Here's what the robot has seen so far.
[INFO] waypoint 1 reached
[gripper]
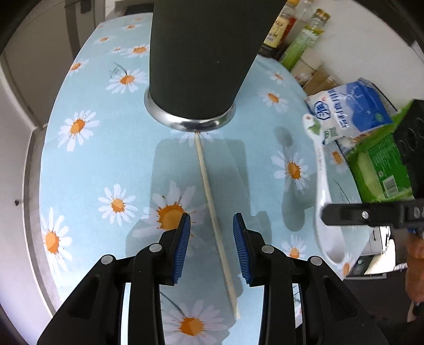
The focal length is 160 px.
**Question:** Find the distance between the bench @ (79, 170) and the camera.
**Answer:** 12.6 cm.

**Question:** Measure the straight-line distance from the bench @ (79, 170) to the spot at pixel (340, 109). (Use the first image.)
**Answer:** 40.3 cm.

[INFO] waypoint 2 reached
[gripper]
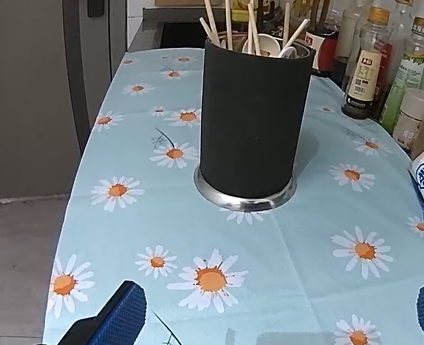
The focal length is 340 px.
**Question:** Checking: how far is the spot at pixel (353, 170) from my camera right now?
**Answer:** 42.4 cm.

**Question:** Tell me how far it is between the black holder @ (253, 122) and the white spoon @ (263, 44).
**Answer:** 11.0 cm.

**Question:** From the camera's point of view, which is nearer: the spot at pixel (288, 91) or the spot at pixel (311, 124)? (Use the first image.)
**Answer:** The spot at pixel (311, 124).

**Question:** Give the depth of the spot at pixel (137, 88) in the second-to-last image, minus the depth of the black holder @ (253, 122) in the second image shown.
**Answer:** -12.8 cm.

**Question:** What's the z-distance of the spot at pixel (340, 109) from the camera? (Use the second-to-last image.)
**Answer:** 21.8 cm.

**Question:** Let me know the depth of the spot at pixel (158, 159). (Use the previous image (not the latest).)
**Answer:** 15.3 cm.

